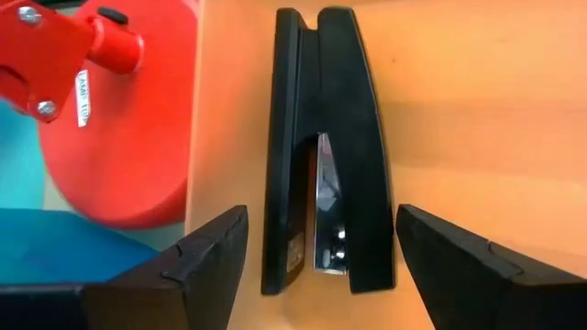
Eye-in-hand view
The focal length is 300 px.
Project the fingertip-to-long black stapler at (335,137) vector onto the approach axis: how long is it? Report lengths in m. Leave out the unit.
0.017
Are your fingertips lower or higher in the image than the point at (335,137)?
lower
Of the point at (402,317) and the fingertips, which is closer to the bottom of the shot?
the point at (402,317)
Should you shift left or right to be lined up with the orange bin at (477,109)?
right
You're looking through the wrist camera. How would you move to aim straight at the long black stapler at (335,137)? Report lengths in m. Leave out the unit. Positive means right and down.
0.003, -0.025
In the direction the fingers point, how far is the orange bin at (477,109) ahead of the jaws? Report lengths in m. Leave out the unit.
0.030
